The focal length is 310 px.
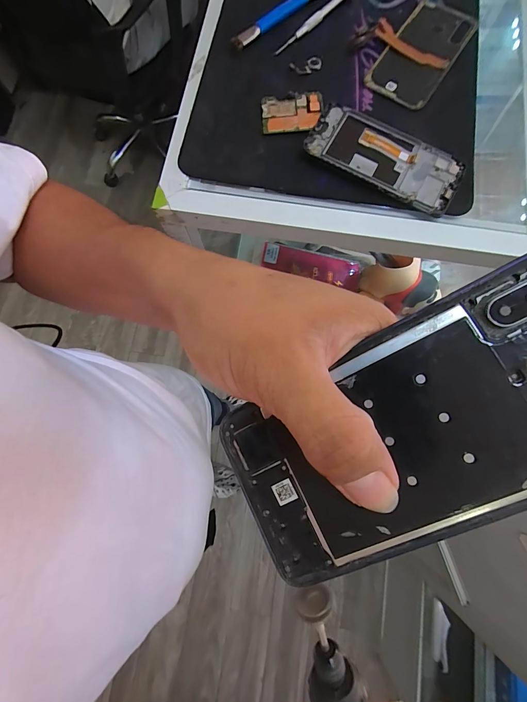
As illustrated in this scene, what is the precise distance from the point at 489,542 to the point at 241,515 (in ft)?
2.60

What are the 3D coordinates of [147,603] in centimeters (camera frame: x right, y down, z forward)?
(-8.5, 18.5, 22.6)

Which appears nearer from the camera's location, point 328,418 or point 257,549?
point 328,418

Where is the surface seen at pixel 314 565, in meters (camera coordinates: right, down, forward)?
(0.019, 0.082, 0.118)

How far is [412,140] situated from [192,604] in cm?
144.8

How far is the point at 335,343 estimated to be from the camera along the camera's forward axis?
0.380ft

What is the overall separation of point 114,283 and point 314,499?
0.17m

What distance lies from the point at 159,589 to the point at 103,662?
0.06 m

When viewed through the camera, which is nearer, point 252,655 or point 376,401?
point 376,401

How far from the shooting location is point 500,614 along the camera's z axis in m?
0.61

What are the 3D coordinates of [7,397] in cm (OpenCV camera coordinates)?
(-11.5, 2.1, 13.8)

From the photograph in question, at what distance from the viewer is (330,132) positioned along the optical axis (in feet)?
1.02

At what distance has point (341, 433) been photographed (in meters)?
0.09

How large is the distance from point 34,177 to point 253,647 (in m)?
1.42

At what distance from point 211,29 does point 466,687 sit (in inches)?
56.28

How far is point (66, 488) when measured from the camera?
0.513 feet

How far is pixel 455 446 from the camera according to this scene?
107 millimetres

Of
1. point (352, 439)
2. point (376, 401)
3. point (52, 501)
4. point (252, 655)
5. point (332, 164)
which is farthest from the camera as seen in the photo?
point (252, 655)

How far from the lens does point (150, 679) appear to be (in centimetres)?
104.3

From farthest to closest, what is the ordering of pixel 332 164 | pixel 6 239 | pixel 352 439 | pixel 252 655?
pixel 252 655, pixel 332 164, pixel 6 239, pixel 352 439

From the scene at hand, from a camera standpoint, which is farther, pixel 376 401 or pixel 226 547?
pixel 226 547

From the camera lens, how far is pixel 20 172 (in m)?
0.22

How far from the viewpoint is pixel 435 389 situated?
11.0 centimetres
